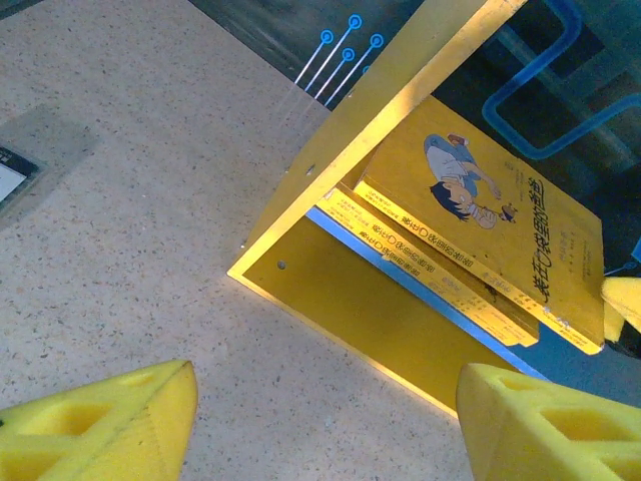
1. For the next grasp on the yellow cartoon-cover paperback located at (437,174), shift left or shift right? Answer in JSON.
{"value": "right"}
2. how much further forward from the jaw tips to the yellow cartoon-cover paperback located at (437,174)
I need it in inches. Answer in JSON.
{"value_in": 8.6}
